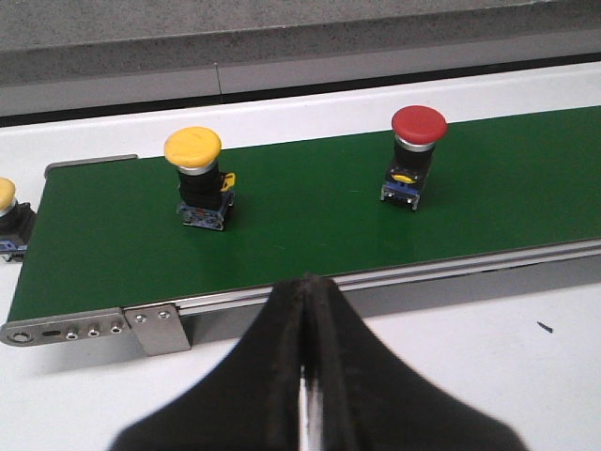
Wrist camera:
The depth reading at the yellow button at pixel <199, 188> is 32.3 centimeters.
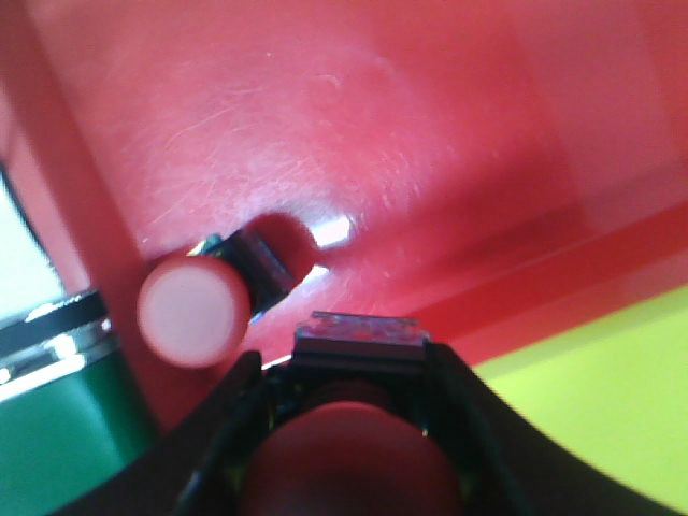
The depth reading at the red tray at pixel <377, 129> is 24.2 centimeters.
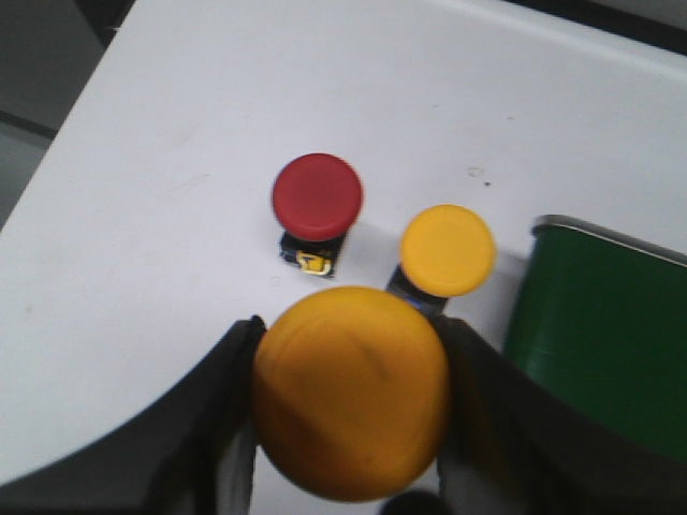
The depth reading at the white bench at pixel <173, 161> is 29.9 centimeters.
